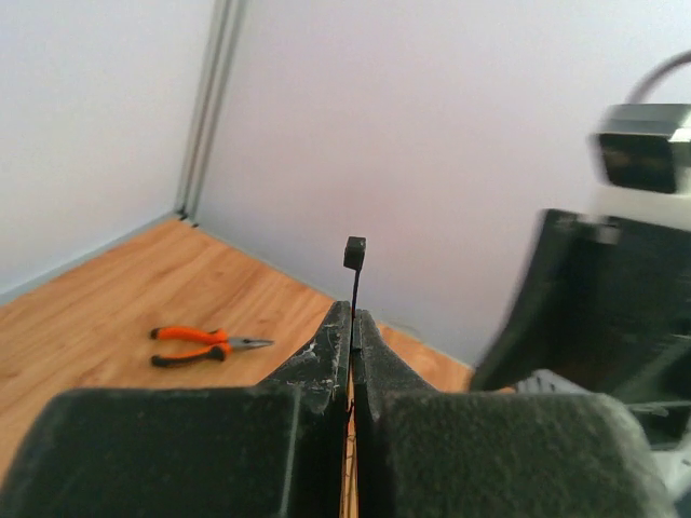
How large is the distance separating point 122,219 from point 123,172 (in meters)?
0.091

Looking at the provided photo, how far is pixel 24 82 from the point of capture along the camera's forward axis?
0.440 m

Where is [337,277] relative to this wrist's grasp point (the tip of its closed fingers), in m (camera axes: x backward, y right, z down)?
(-0.676, -0.028, 0.011)

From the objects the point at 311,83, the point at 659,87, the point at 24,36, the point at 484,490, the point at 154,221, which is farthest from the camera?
the point at 154,221

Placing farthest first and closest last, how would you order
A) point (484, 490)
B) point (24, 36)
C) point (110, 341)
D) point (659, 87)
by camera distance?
point (659, 87) > point (110, 341) > point (24, 36) > point (484, 490)

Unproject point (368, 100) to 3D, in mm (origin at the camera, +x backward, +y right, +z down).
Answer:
(-676, 27, -260)

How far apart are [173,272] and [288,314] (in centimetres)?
19.4

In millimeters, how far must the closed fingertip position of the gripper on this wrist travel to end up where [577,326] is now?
157

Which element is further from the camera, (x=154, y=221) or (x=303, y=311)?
(x=154, y=221)

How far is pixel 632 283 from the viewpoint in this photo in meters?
0.218

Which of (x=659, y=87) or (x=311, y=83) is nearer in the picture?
(x=659, y=87)

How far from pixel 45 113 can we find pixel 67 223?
0.164 m

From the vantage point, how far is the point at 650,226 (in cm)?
21.5

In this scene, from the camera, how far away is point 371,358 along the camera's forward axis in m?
0.096

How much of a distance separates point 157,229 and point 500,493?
0.795m

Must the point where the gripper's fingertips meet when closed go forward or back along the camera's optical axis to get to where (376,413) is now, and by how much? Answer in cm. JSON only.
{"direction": "back", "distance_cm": 10.8}

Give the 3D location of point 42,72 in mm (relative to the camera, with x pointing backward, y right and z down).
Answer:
(-453, -336, -207)

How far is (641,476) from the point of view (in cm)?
3.1

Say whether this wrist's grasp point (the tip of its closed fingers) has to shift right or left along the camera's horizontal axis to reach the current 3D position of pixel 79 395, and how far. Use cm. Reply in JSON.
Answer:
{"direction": "left", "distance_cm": 2.2}

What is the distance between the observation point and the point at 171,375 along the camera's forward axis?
0.513 m

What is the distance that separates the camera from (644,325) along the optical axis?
20.2 cm

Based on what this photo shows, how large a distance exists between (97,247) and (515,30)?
2.301 feet

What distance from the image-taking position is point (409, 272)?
777 mm

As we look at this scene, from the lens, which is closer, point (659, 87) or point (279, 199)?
point (659, 87)

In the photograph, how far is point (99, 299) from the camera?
22.24 inches

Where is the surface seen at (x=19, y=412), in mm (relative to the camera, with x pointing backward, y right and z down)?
(-412, -329, 148)

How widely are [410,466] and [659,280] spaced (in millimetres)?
228
